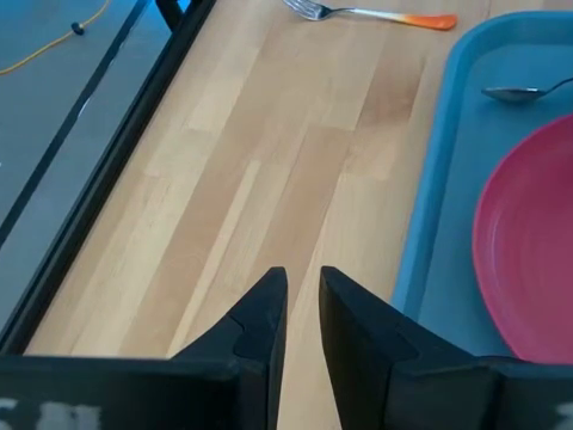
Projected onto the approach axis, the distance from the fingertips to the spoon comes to 274 mm.
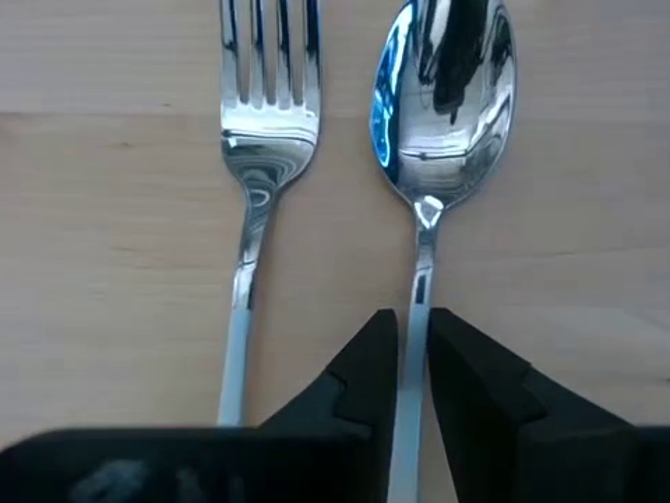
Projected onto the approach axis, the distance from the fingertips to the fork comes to 24 mm.
